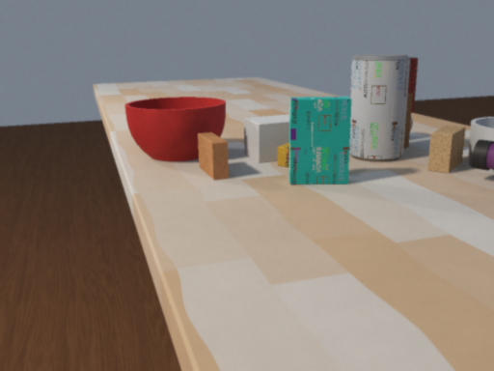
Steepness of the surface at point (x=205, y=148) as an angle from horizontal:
90°
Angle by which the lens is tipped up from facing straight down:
73°
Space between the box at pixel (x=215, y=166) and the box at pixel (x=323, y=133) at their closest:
6cm
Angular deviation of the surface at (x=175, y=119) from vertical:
2°
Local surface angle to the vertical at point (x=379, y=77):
0°
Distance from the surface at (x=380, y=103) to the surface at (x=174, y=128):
24cm
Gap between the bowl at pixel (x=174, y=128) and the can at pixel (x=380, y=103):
15cm
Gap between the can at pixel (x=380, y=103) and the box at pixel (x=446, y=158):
4cm
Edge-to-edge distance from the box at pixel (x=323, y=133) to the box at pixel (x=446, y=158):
10cm
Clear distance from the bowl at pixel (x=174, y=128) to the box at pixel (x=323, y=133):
12cm
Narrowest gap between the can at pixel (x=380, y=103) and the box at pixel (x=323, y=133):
8cm
